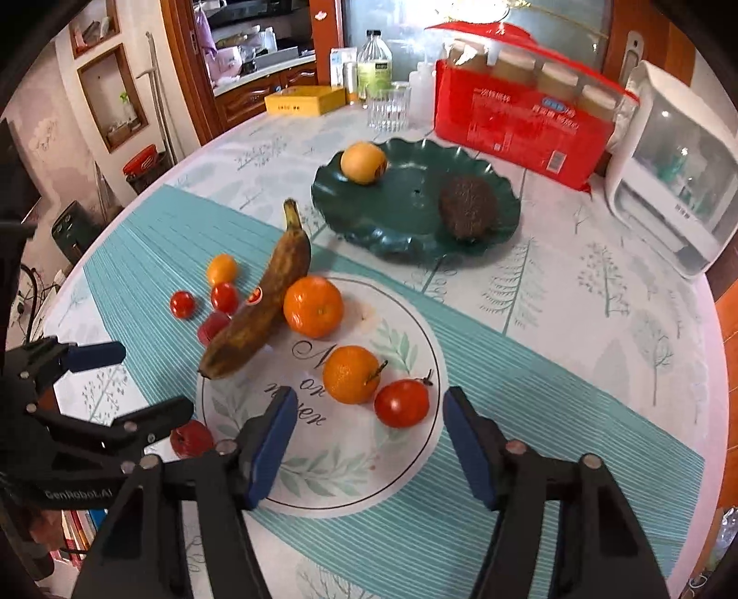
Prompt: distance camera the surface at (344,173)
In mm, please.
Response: 309 mm

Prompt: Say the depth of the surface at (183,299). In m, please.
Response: 0.228 m

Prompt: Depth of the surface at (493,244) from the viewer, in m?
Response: 0.240 m

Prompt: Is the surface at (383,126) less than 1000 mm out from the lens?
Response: Yes

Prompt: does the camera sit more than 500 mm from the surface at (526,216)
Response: No

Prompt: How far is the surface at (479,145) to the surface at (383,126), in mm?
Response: 176 mm

